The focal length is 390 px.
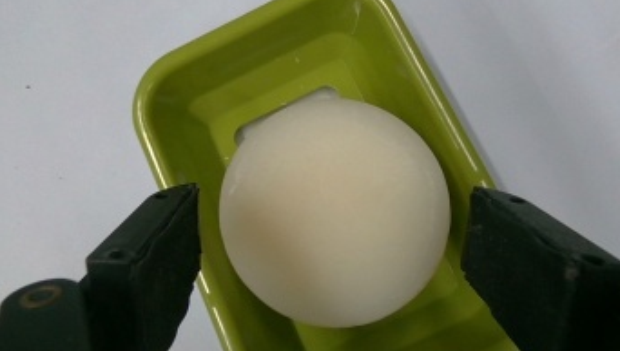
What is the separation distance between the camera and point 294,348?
129mm

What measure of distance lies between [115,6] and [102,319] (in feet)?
0.50

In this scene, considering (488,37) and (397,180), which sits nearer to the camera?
(397,180)

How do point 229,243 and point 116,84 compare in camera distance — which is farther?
point 116,84

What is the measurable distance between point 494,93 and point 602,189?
50mm

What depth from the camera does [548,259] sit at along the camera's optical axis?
6.9cm

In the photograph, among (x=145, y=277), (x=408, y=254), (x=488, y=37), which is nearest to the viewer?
(x=145, y=277)

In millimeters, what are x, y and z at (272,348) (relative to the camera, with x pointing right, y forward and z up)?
(-12, 121, -54)

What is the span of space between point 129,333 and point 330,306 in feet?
0.17

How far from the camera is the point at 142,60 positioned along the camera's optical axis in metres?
0.17

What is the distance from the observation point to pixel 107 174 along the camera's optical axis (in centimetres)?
15.9

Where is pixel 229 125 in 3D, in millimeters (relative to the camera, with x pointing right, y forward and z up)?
(-30, 146, 19)

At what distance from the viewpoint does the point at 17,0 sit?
175mm

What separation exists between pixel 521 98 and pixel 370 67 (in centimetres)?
5.8

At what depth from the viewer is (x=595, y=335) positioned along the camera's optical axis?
2.60 inches

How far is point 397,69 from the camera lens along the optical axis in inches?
4.88

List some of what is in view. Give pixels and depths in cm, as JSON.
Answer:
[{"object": "dish", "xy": [182, 78], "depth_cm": 12.9}, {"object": "soap", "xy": [332, 210], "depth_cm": 10.3}]

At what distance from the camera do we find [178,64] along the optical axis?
124 mm
